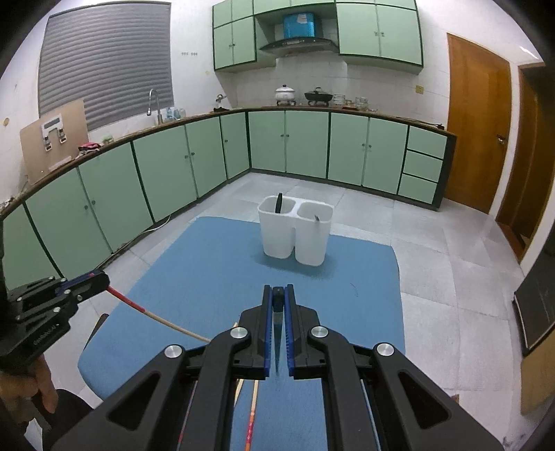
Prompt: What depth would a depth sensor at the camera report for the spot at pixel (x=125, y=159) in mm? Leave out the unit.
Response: 1122

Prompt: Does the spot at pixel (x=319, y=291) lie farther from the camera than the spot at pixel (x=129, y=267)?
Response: no

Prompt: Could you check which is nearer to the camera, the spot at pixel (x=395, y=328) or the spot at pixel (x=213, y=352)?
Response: spot at pixel (x=213, y=352)

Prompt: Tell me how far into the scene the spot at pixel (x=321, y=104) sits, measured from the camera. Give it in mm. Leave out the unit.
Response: 1928

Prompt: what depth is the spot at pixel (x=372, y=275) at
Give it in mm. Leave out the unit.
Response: 434

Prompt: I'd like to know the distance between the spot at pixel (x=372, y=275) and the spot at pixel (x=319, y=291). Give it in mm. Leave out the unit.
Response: 130

